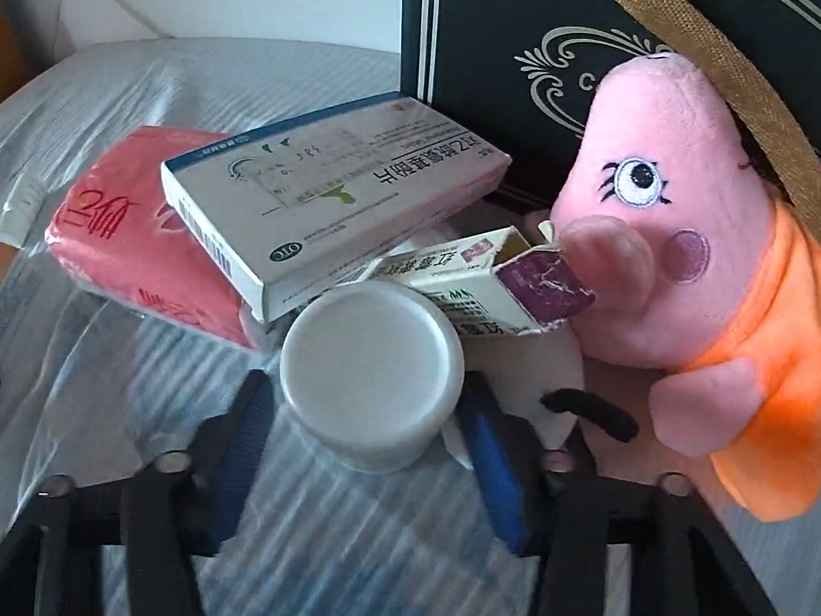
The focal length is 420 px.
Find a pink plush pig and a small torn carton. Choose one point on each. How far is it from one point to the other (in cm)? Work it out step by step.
Pink plush pig: pixel (683, 267), depth: about 10.5 cm
Small torn carton: pixel (484, 281), depth: about 9.5 cm
Gap across the image: about 7.1 cm
Depth gap = 10.5 - 9.5 = 1.0 cm
Straight-line distance = sqrt(gap across the image^2 + depth gap^2) = sqrt(7.1^2 + 1.0^2) = 7.2 cm
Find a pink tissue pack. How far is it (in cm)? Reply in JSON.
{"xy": [127, 240], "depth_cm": 15.3}
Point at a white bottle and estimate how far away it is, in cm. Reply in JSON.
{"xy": [371, 370], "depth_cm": 9.9}
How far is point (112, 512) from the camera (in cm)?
6.1
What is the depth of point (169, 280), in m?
0.146
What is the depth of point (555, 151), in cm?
16.9
